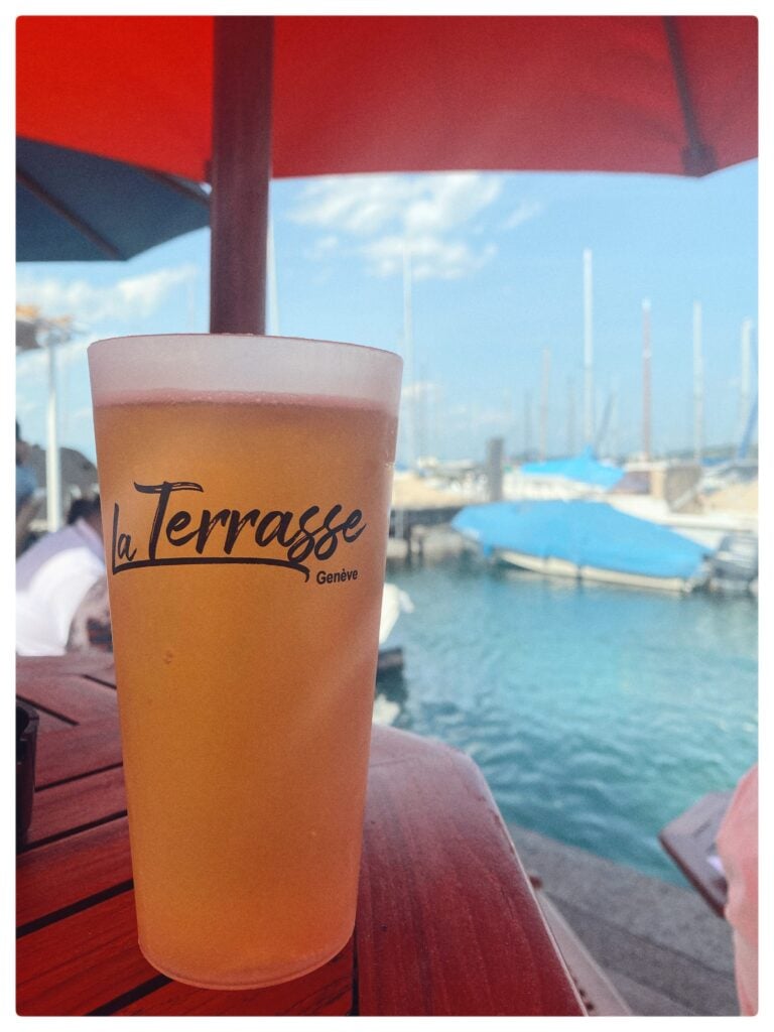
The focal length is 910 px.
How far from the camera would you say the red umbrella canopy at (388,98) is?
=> 2.174 m
